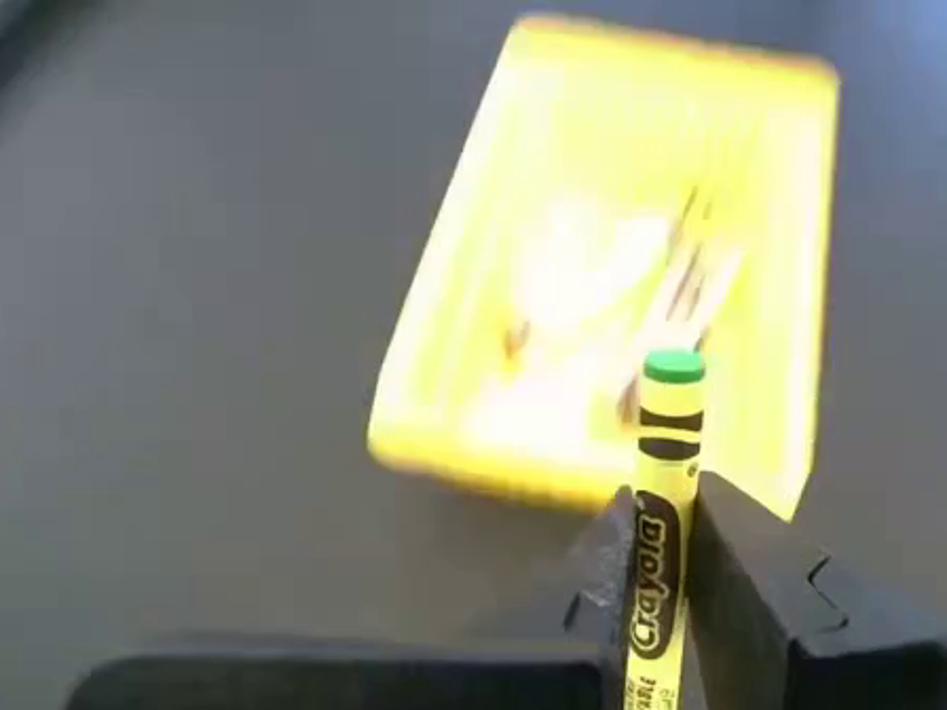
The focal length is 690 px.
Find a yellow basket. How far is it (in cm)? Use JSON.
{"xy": [641, 182], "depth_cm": 27.2}
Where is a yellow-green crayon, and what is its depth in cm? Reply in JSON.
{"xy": [675, 368], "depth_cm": 9.2}
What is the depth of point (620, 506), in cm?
9.1
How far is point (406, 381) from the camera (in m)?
0.179
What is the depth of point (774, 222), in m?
0.239
